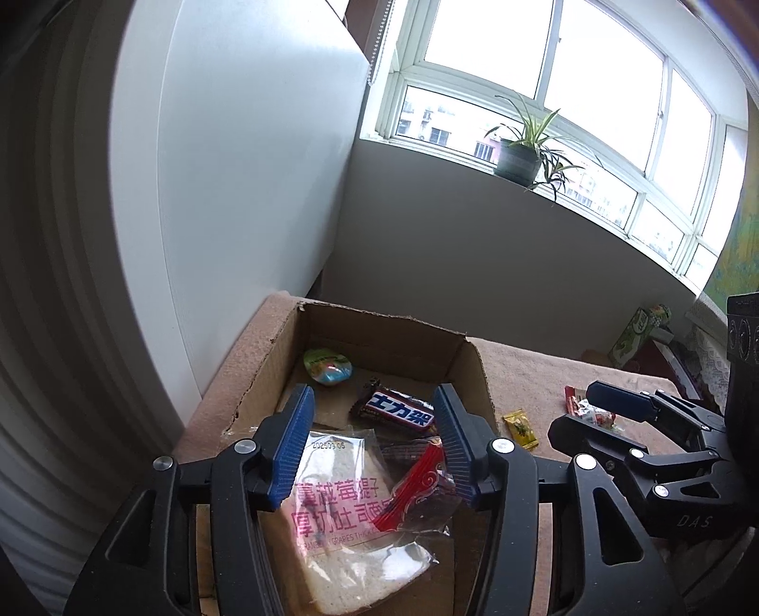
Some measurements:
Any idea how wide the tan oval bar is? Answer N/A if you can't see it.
N/A
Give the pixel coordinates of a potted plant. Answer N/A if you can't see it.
(520, 163)
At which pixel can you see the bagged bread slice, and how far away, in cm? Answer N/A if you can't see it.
(341, 511), 12.6cm
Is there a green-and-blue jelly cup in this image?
Yes
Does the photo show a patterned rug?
No
